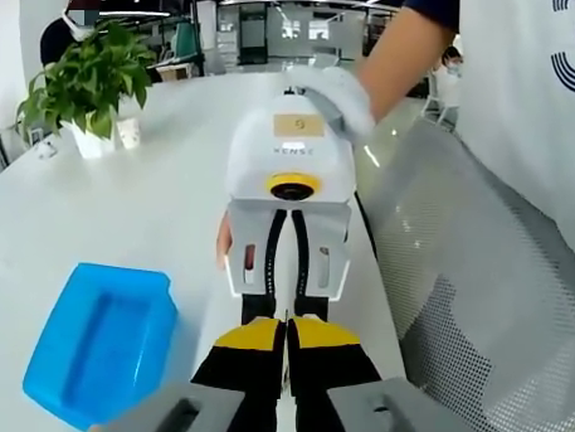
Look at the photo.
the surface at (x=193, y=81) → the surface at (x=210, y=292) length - 1.546 m
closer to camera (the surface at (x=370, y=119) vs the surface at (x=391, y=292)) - the surface at (x=370, y=119)
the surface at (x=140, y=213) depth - 0.380 m
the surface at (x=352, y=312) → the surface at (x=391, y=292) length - 0.074 m
